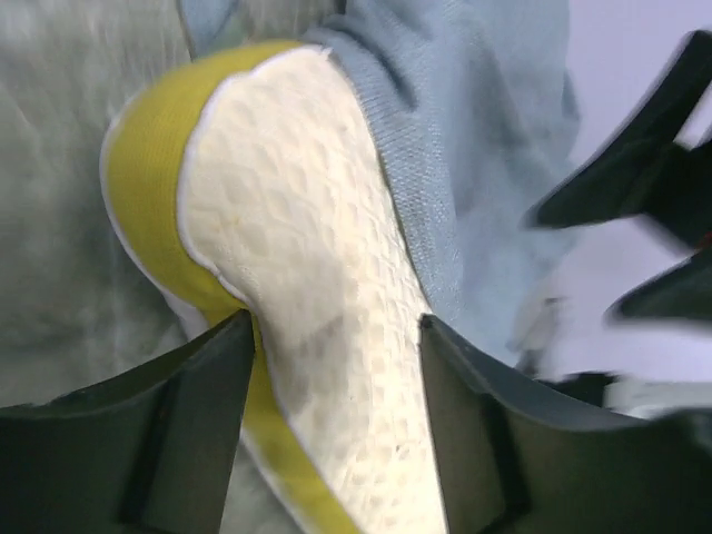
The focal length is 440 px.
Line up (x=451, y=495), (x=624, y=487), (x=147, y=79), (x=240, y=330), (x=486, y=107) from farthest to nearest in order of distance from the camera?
(x=486, y=107) > (x=147, y=79) > (x=240, y=330) > (x=451, y=495) > (x=624, y=487)

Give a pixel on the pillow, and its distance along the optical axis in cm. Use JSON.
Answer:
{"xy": [300, 245], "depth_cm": 15.5}

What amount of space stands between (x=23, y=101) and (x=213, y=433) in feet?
0.53

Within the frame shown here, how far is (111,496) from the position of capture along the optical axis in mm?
66

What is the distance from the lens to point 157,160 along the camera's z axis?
0.410ft

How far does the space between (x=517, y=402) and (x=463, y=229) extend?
0.848 ft

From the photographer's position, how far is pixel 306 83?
0.16 meters

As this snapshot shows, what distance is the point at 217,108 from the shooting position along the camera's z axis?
13.1cm

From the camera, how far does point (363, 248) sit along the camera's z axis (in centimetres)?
18.0

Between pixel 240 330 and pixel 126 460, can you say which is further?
pixel 240 330

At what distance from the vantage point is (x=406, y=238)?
211 mm

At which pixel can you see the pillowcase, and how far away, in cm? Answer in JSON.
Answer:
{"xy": [467, 145], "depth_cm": 31.4}

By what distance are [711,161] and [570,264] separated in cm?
67.5

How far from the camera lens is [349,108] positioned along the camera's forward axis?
7.02 inches

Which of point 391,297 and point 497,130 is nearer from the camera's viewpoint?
point 391,297

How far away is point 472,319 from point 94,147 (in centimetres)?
26.8

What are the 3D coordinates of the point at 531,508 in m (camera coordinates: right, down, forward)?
(0.026, 0.035, 0.063)

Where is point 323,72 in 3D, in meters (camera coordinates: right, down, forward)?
(-0.012, -0.077, 0.170)

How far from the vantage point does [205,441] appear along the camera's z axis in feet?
0.34
